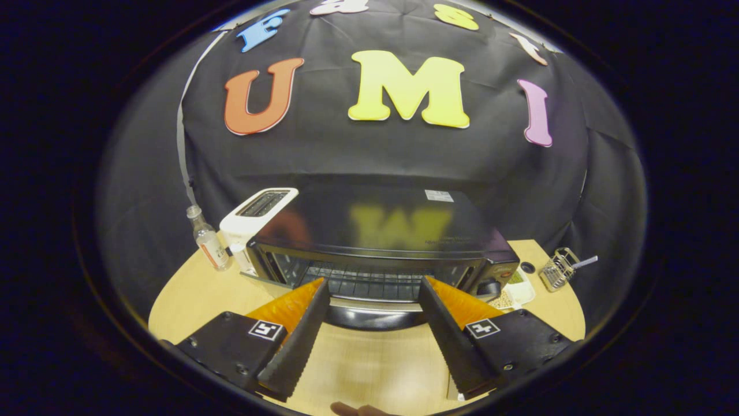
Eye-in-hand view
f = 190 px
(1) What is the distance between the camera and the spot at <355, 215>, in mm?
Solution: About 251 mm
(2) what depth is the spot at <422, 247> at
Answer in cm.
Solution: About 19.1 cm
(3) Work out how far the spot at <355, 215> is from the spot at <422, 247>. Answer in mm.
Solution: About 105 mm
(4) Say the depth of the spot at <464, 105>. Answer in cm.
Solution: About 40.3 cm
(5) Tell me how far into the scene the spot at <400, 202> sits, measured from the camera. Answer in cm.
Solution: About 29.2 cm
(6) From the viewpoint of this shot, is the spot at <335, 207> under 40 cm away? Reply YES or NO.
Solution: YES
